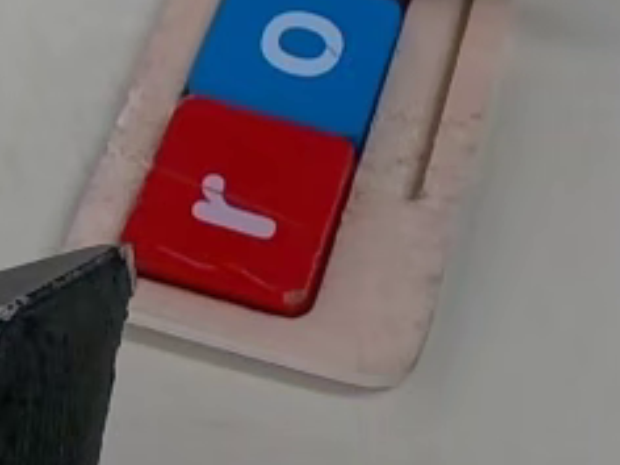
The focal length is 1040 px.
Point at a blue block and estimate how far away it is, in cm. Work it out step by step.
Pixel: (298, 48)
Opposite edges: (212, 20), (385, 75)
Apparent size = √((385 - 212)² + (75 - 20)²) = 182 px
True size ≈ 3.2 cm
Depth = focal length × true size / apparent size = 1040 × 3.2 / 182 = 18.3 cm
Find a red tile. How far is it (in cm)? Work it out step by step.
Pixel: (245, 190)
Opposite edges: (146, 179), (331, 232)
Apparent size = √((331 - 146)² + (232 - 179)²) = 192 px
True size ≈ 3.2 cm
Depth = focal length × true size / apparent size = 1040 × 3.2 / 192 = 17.3 cm
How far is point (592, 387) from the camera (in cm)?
16.5
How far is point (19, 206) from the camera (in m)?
0.17
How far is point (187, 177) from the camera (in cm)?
17.1
